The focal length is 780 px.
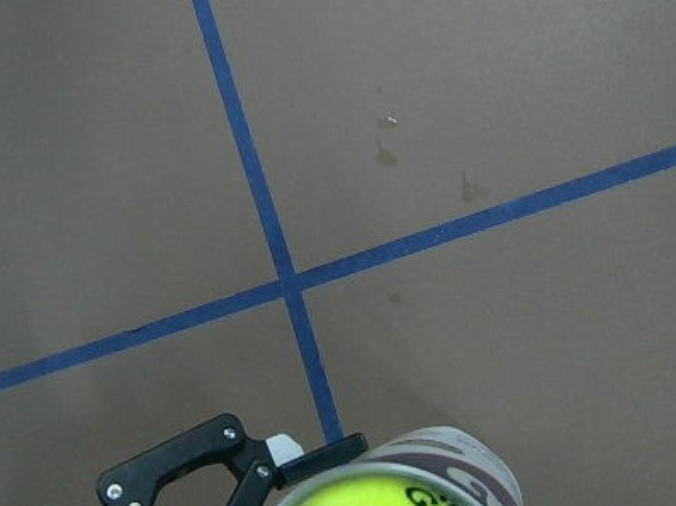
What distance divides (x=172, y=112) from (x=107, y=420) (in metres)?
0.184

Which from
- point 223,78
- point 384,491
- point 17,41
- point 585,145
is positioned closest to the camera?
point 384,491

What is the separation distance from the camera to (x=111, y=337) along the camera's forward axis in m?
0.451

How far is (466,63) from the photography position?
43.4 cm

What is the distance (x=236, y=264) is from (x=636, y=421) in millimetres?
220

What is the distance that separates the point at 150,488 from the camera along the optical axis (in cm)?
28.5

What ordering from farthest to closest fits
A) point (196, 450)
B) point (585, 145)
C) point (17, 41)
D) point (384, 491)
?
1. point (17, 41)
2. point (585, 145)
3. point (196, 450)
4. point (384, 491)

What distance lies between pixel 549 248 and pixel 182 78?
0.761 feet

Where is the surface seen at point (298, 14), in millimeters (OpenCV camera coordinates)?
(-23, -140, 456)

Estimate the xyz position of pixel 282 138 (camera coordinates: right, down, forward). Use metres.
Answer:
(-0.032, -0.066, 0.448)

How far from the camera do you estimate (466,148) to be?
42.8cm

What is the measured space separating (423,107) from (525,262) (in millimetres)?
100

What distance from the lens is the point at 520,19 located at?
0.432 metres

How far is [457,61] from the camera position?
1.428 feet

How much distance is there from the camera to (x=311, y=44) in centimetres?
45.2

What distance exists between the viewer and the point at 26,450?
1.482 feet

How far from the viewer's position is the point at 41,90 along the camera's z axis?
48.1cm

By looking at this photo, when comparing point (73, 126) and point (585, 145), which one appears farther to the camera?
point (73, 126)

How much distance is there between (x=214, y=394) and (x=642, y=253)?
0.236 metres

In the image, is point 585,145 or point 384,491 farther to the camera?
point 585,145

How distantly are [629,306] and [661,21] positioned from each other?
150 millimetres

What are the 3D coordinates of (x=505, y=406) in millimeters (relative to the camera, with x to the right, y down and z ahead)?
(84, 78, 408)

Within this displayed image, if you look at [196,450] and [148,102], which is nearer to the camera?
[196,450]
